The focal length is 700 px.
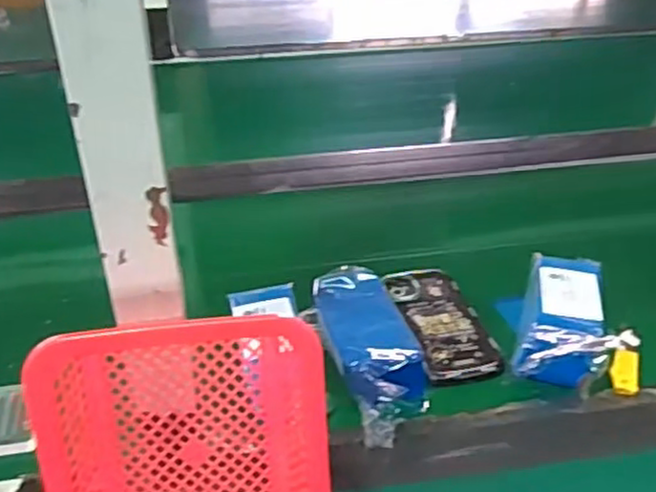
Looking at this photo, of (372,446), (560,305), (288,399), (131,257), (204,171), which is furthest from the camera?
(204,171)

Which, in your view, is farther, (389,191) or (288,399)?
(389,191)

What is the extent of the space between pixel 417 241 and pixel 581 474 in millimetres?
1243

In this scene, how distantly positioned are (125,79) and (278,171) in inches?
23.21

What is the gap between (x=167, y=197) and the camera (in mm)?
378

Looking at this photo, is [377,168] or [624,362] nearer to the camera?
[624,362]

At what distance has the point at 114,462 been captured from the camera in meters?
0.434

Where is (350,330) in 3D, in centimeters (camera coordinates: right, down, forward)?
(1.9, 7.3, 59.5)

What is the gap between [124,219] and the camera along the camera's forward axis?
38.0 centimetres

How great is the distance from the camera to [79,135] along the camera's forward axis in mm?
348

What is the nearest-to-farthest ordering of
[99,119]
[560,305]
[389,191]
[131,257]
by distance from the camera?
[99,119], [131,257], [560,305], [389,191]

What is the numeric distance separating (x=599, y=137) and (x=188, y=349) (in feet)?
2.523

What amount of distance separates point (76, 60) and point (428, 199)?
148.2 cm

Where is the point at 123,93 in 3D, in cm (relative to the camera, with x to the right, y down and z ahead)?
(-9.9, -7.3, 33.9)

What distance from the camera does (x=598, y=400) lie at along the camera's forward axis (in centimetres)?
59.3

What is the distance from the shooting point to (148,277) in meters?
0.400

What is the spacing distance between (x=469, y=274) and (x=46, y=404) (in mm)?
1574

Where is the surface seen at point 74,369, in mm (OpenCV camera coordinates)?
(-150, 73, 402)

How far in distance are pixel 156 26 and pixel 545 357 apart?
90.2 cm

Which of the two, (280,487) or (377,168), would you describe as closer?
(280,487)

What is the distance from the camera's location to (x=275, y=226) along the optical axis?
5.156 ft

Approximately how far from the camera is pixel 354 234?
5.549 feet

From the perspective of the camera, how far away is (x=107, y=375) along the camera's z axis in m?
0.421
